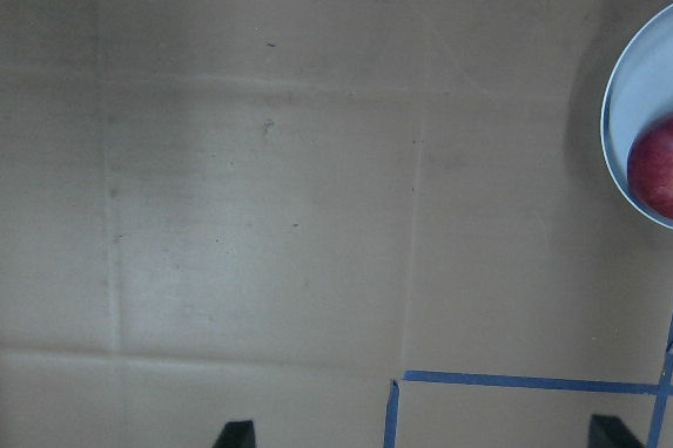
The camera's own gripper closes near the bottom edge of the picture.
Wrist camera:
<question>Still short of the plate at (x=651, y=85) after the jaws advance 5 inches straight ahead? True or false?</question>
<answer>true</answer>
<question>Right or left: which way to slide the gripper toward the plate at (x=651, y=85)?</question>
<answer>right</answer>
